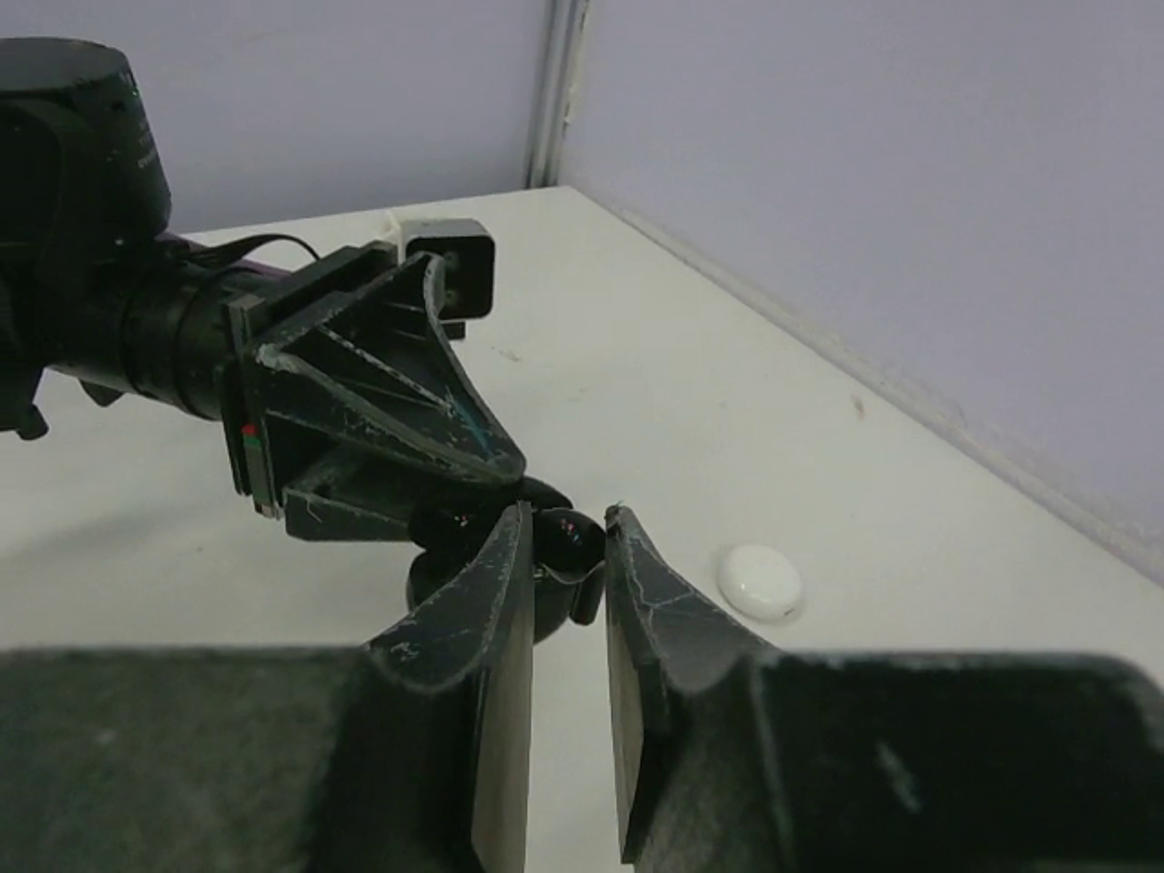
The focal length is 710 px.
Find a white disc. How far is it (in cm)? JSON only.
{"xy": [761, 582], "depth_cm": 40.7}
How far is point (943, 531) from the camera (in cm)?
49.3
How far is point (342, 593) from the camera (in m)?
0.37
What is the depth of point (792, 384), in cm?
59.9
